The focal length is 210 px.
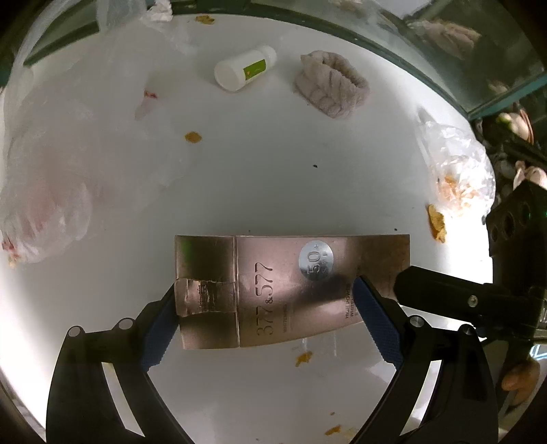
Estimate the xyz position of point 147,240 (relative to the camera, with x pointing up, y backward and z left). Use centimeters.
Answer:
(-1.3, -13.0, 8.7)

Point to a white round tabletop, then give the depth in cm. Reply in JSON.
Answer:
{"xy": [274, 191], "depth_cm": 16.3}

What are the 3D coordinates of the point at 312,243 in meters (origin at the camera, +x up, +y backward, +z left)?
(-0.012, -0.121, -0.024)

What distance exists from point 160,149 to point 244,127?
73mm

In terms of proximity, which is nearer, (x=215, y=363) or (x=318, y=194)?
(x=215, y=363)

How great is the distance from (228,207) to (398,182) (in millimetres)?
191

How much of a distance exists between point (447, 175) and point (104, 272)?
0.40 metres

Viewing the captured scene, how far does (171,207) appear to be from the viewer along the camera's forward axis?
0.456ft

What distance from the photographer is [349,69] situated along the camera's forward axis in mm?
163

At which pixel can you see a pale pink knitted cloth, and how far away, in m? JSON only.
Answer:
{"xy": [329, 87], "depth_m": 0.167}

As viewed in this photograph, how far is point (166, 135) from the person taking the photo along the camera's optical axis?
146 millimetres

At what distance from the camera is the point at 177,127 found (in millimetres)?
150

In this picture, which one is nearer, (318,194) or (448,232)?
(318,194)

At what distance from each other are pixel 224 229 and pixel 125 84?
18.4 centimetres

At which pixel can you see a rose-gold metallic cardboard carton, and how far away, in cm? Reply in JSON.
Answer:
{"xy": [290, 289], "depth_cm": 11.1}

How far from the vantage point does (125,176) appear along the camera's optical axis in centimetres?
13.2

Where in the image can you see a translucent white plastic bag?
(51, 191)

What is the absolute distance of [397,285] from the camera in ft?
0.27

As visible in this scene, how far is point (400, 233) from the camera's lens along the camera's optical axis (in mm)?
196

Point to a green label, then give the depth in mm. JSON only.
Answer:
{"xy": [256, 69], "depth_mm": 157}

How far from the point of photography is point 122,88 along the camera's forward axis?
5.48 inches

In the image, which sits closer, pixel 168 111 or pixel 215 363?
pixel 215 363
